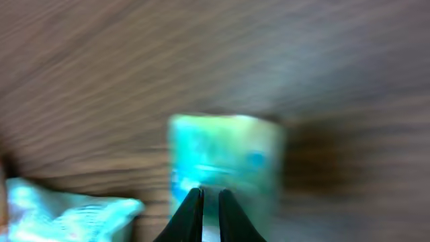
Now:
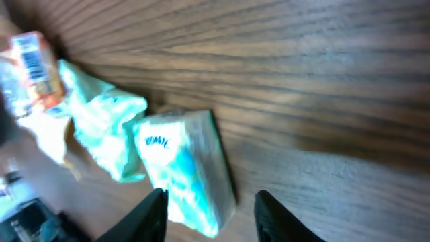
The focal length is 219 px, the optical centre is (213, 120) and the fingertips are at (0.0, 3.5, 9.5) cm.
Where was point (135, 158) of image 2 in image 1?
out of view
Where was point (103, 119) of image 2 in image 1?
[79, 237]
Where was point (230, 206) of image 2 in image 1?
out of view
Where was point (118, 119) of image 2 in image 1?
[100, 230]
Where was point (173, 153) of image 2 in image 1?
out of view
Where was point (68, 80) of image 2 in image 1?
[23, 200]
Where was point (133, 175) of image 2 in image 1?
out of view
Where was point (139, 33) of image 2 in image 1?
[121, 136]
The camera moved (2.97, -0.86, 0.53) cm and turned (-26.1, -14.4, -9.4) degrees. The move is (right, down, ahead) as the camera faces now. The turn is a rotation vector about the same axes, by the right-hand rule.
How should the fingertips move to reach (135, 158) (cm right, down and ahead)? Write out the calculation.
Match in image 1: out of view, so can't triangulate
Estimated depth ≈ 16.1 cm
Right of the camera = (x - centre x) × depth / focal length = (135 - 213) × 16.1 / 219 = -5.7 cm
Down from the camera = (y - centre y) × depth / focal length = (158 - 120) × 16.1 / 219 = 2.8 cm
Offset = (right, down, depth) - fingertips = (-5.7, 2.8, 16.1) - (0.0, 3.5, 9.5) = (-5.7, -0.7, 6.6) cm
Would closing now pinch that exact spot? no
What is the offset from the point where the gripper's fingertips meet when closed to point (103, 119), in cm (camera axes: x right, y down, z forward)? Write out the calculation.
Match in image 1: (79, 237)
Lens distortion: small
Corrected for the turn = (79, 237) rotated by (26.1, 14.4, 9.4) degrees = (149, 108)
Shift in x = 149 - 103 = 46 px
Pixels from centre = 149 - 213 = -64 px
Depth = (focal length × move right - pixels from centre × move ahead) / shift = (219 × 2.97 - (-64) × 0.53) / 46 = (650.43 - (-33.92)) / 46 = 684.35 / 46 = 14.9 cm
Right of the camera = (x - centre x) × depth / focal length = (103 - 213) × 14.9 / 219 = -7.5 cm
Down from the camera = (y - centre y) × depth / focal length = (119 - 120) × 14.9 / 219 = -0.1 cm
Offset = (right, down, depth) - fingertips = (-7.5, -0.1, 14.9) - (0.0, 3.5, 9.5) = (-7.5, -3.6, 5.4) cm
Would closing now pinch that exact spot? no
